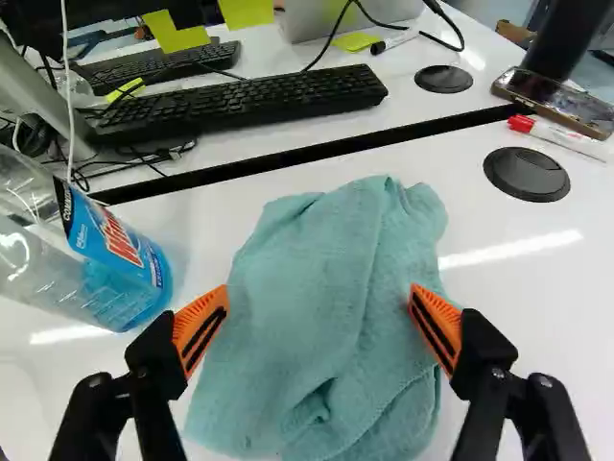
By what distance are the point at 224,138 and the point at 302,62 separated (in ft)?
0.816

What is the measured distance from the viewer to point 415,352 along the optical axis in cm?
15.4

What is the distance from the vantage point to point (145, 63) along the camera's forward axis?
48.9 cm

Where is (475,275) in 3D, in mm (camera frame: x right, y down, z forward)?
(145, 33, 207)

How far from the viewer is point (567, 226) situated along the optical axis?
0.223 m

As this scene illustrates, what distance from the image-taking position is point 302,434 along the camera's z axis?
0.140 metres

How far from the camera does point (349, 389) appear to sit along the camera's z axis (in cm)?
14.6

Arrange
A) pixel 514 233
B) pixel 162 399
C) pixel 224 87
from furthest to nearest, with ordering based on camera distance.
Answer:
pixel 224 87, pixel 514 233, pixel 162 399

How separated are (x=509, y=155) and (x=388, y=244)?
8.68 inches

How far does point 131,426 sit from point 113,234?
0.483 ft

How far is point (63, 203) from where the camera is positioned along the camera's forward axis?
5.65 inches

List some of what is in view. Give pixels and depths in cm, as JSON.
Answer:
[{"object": "red-capped marker", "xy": [559, 135], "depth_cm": 27.2}, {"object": "crumpled blue-green towel", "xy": [331, 299], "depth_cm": 17.9}, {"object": "keyboard", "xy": [246, 105], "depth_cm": 33.6}, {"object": "phone", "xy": [556, 101], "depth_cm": 30.2}, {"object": "spray bottle", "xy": [92, 254], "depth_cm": 14.9}]

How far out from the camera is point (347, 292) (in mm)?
179

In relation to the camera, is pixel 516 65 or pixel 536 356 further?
pixel 516 65

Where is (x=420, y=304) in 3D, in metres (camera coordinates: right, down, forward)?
(0.073, 0.046, 0.158)

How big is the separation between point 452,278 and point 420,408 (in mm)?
112

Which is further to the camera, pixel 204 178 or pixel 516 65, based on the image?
pixel 516 65

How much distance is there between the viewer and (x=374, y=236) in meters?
0.203
